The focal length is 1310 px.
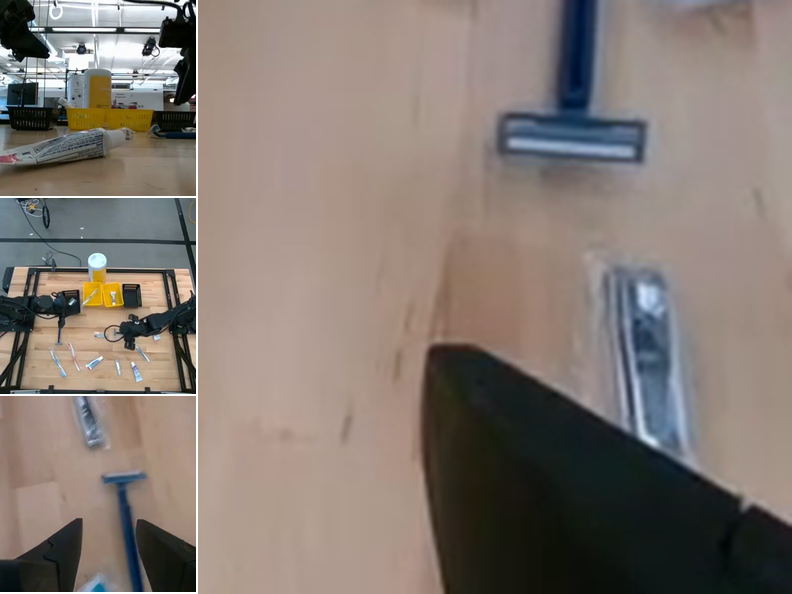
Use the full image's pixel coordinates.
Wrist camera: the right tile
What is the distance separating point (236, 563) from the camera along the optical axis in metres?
0.284

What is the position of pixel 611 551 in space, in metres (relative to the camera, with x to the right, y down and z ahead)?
(0.006, 0.013, 0.074)

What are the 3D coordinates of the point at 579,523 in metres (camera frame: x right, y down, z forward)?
(0.004, 0.012, 0.077)

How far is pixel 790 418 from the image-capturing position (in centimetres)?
35.2

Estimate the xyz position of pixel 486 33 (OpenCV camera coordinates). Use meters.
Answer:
(-0.004, -0.083, 0.417)

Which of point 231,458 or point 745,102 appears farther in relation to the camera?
point 745,102

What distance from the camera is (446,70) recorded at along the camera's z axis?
1.316 feet

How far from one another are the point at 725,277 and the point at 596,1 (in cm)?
11.4

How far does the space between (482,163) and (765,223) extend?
81 millimetres

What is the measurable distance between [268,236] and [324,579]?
3.82 inches

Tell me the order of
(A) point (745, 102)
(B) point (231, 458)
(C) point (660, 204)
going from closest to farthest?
(B) point (231, 458)
(C) point (660, 204)
(A) point (745, 102)

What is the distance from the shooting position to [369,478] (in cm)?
30.7

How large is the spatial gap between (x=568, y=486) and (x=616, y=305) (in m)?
0.274

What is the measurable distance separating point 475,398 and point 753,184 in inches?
12.57

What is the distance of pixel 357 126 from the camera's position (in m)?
0.376

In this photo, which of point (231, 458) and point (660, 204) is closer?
point (231, 458)

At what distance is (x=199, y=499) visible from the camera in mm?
291

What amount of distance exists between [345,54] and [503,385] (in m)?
0.309

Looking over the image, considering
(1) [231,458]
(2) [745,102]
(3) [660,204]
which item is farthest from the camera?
(2) [745,102]

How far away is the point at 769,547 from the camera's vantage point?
0.075 metres

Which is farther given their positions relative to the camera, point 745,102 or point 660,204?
point 745,102

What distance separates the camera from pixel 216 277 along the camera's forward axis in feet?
1.081

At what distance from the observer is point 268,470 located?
0.300 meters
